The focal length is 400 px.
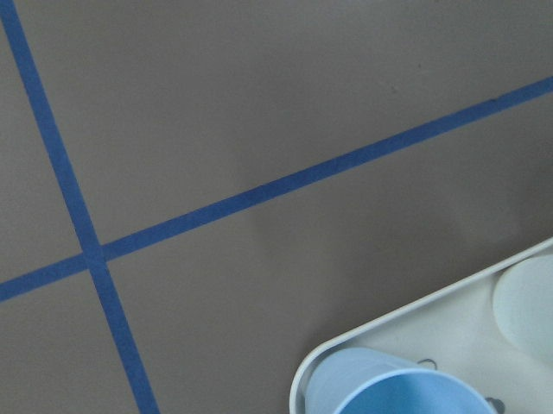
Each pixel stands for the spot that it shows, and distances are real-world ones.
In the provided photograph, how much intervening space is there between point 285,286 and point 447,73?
172mm

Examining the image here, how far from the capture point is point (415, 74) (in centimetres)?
25.8

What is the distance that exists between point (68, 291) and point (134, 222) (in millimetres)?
52

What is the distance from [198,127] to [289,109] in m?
0.056

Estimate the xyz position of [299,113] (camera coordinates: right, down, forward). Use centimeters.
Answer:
(1.4, -5.9, 24.8)

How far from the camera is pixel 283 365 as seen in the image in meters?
0.229

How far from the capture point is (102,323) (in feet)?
0.733

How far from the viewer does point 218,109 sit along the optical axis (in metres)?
0.244

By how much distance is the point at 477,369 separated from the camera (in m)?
0.237

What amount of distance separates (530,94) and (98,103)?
0.275 metres

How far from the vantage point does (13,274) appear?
0.222 metres

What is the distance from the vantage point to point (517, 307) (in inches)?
8.59

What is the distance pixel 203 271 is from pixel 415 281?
0.126 meters

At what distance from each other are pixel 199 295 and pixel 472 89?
0.216 m

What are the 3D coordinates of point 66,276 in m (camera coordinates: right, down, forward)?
(-0.118, 0.038, 0.224)

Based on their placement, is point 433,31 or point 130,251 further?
point 433,31

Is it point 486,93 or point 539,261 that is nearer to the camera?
point 539,261

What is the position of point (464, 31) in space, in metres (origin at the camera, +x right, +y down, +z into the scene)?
(0.124, -0.118, 0.265)

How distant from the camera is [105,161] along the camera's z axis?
0.234 m

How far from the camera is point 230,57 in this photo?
0.249m

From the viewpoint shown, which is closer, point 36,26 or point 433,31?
point 36,26
